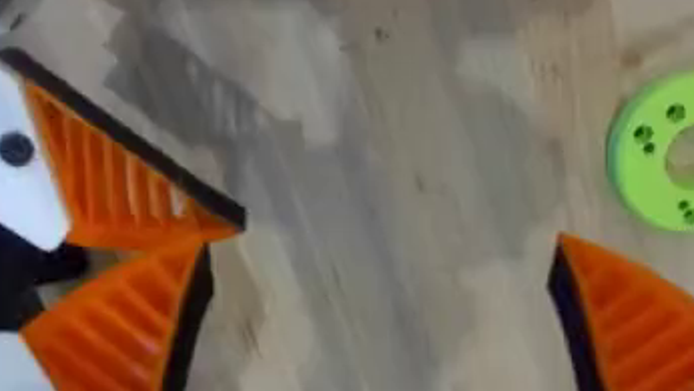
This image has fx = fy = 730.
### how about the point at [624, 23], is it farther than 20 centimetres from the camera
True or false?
True

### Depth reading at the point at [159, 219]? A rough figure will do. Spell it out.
Twenty-three centimetres

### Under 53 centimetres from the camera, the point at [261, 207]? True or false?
True

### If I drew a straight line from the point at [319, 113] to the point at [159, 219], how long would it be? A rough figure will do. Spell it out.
Eighteen centimetres

